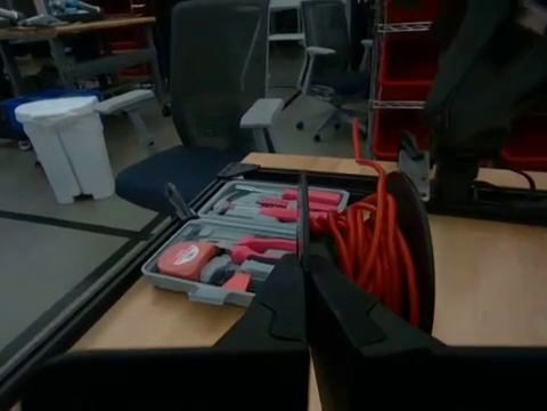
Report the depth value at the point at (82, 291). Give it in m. 1.61 m.
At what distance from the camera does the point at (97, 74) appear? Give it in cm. 332 cm.
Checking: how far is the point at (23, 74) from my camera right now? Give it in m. 3.12 m.
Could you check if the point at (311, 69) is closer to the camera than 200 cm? No.
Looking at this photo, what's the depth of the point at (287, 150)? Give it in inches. 114 in.
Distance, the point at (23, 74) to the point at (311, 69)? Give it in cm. 244 cm.
